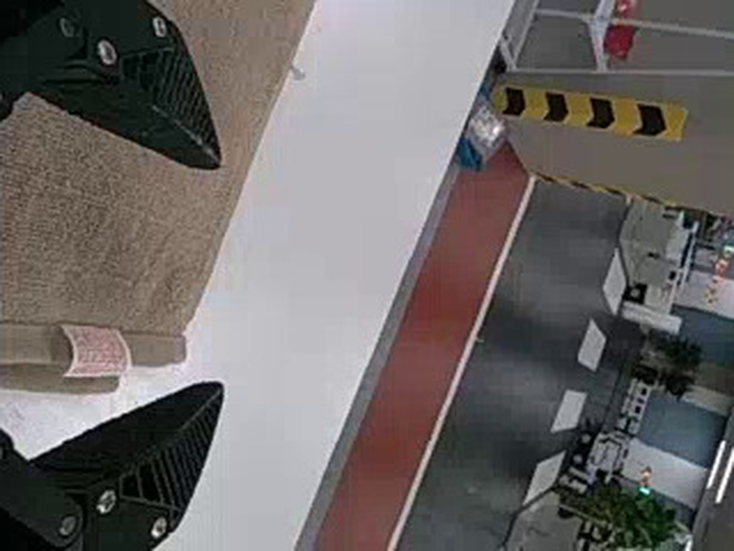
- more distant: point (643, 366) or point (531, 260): point (643, 366)
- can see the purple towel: no
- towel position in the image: (125, 216)
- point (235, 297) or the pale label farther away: point (235, 297)
